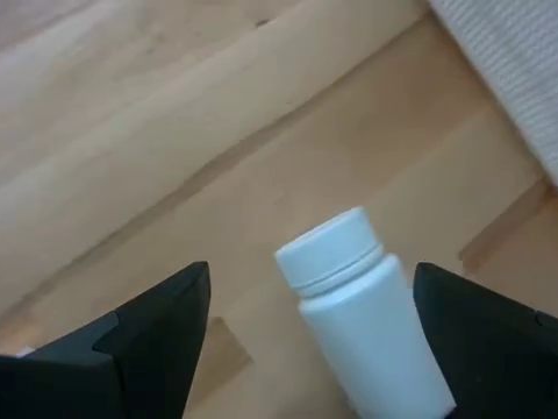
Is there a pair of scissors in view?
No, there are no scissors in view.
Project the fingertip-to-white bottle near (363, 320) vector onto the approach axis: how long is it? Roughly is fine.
around 8 mm
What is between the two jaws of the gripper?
A white bottle
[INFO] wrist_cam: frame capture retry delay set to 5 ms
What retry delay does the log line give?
5 ms
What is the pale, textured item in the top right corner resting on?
The pale, textured item is on a wooden surface.
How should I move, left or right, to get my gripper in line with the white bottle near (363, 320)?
right
